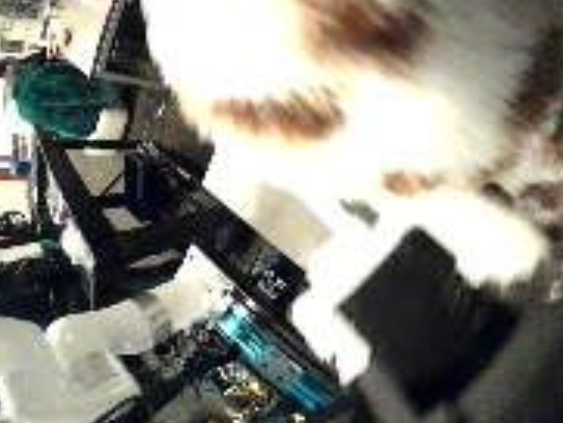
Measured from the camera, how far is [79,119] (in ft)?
3.98

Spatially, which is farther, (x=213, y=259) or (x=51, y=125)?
(x=51, y=125)

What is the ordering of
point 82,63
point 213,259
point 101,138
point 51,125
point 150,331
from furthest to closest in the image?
point 101,138 → point 51,125 → point 82,63 → point 213,259 → point 150,331

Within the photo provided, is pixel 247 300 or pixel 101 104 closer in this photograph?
pixel 247 300

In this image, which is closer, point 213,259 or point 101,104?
point 213,259

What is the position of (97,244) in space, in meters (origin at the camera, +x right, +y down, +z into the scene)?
(-0.461, 0.105, 0.489)

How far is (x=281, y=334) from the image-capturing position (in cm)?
45.1

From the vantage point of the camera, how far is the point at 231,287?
1.517ft

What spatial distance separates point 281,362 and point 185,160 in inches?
52.90

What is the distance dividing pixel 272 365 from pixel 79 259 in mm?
555

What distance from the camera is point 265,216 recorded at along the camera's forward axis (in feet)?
1.55

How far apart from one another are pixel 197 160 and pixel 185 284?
1.09 metres

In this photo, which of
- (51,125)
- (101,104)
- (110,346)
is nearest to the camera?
(110,346)

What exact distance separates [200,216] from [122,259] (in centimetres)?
31.8

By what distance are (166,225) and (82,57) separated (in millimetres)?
1156

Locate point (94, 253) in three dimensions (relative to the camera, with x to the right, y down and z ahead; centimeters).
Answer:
(-44.5, 12.4, 46.1)

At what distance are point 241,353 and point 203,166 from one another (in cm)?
112.9

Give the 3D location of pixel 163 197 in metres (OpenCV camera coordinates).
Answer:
(-0.714, -0.069, 1.309)

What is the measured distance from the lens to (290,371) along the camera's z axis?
1.428 ft

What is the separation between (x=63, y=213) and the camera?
1.869 feet

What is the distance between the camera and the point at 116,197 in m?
1.20

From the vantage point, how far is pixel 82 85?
1.12 metres

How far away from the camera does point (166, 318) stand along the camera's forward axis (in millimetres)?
377
